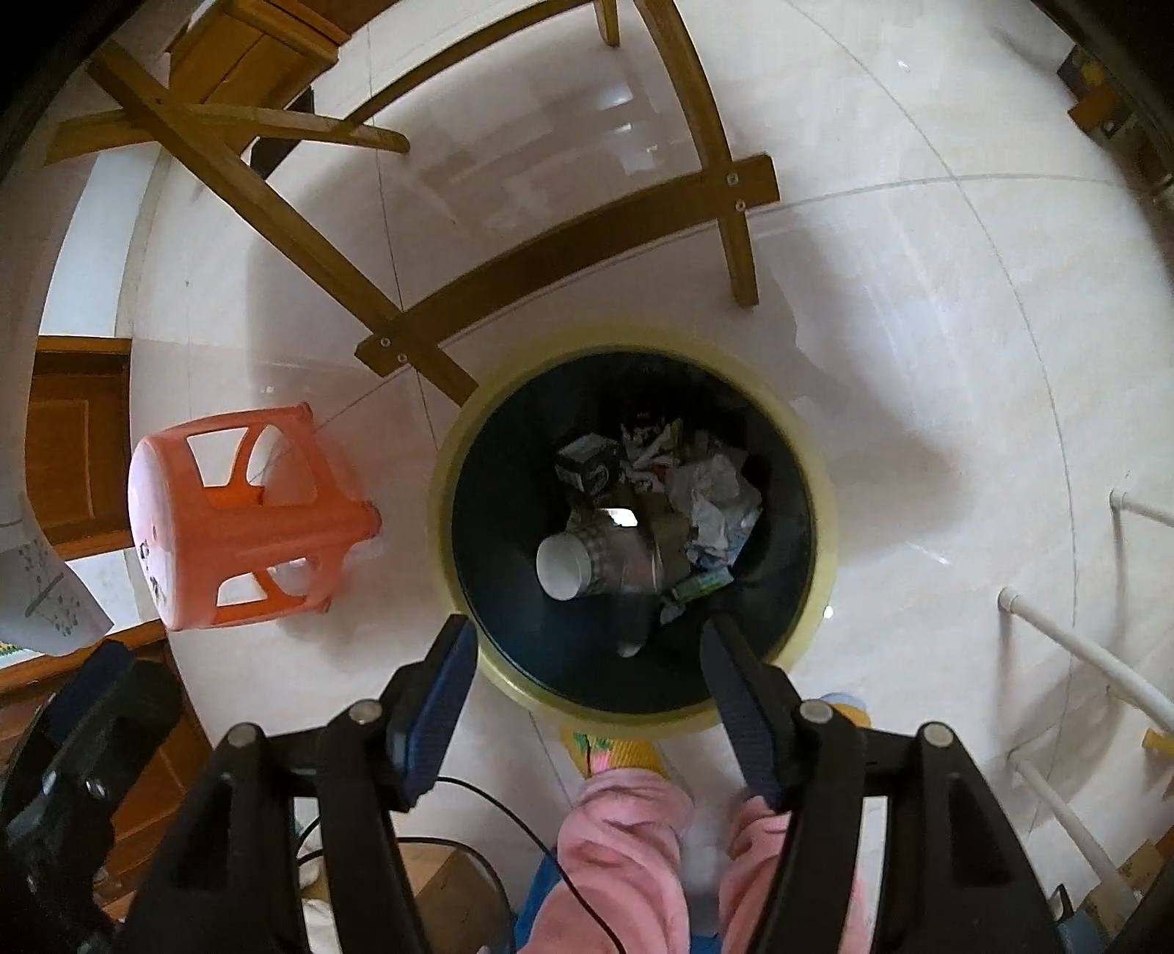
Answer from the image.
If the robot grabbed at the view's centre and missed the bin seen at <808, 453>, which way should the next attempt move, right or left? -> right
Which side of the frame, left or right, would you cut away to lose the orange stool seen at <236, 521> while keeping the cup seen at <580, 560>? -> left
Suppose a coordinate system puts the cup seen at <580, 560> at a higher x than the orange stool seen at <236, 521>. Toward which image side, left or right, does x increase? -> right
